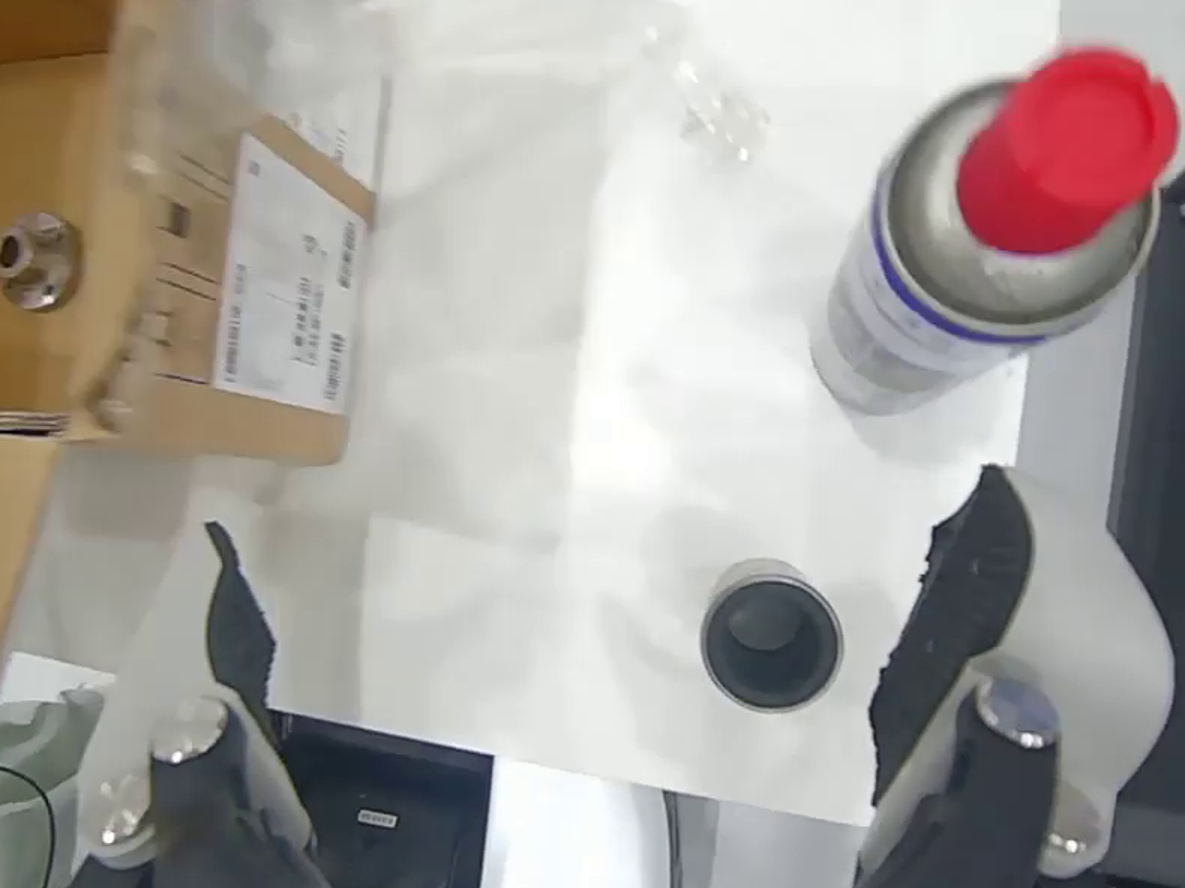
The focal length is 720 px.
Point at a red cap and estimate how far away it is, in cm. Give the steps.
Location: (1079, 143)
Endpoints: (1006, 97), (1119, 210)
Size in the image = √((1119 - 1006)² + (210 - 97)²) = 160 px
Actual size ≈ 3.0 cm
Depth = focal length × actual size / size in the image = 720 × 3.0 / 160 = 13.5 cm
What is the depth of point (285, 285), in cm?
30.1
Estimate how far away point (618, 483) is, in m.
0.347
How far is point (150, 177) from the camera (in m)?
0.216
